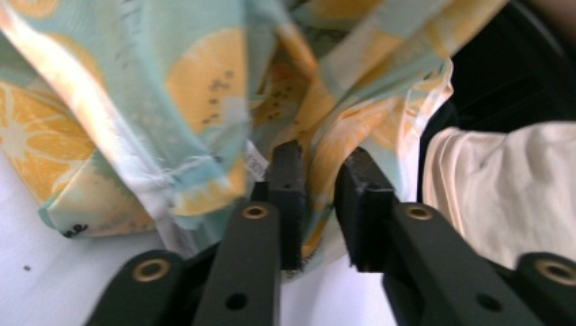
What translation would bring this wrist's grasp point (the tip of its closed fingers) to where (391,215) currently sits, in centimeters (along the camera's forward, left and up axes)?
(-4.0, -1.5, -0.6)

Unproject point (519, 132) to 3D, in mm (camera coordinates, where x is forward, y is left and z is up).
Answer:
(275, -220, 28)

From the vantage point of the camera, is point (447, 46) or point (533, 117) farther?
point (533, 117)

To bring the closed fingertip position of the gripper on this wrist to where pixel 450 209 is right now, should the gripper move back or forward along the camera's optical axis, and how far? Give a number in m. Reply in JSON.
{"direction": "forward", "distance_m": 0.106}

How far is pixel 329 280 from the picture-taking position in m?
0.125

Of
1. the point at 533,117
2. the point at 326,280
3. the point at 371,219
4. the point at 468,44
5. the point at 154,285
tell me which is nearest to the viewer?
the point at 154,285

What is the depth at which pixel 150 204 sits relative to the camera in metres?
0.071

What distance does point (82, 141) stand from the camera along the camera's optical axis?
0.081 meters

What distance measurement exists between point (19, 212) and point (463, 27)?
13.3cm

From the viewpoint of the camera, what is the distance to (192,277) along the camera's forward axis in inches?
2.39

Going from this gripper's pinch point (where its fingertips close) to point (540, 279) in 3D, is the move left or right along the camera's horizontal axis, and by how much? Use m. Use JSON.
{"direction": "right", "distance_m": 0.036}

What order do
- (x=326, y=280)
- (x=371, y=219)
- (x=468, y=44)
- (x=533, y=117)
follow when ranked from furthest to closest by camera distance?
(x=533, y=117) → (x=468, y=44) → (x=326, y=280) → (x=371, y=219)

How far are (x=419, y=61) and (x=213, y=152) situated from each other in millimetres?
66

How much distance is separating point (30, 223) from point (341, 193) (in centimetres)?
8.8

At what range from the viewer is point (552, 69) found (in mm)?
363

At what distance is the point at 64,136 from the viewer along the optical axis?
0.081 meters

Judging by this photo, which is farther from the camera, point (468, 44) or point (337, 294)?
point (468, 44)

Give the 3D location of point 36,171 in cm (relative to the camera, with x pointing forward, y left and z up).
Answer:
(7.4, 6.3, -0.2)

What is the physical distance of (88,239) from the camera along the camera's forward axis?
3.41 inches

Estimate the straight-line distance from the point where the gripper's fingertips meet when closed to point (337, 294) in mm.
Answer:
52

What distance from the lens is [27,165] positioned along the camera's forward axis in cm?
7.5

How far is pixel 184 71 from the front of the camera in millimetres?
68

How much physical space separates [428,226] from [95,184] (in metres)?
0.081

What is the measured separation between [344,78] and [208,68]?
0.129 ft

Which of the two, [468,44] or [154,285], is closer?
[154,285]

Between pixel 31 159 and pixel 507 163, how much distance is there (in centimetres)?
30.5

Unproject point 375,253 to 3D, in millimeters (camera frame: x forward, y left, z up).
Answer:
(79, -24, -24)
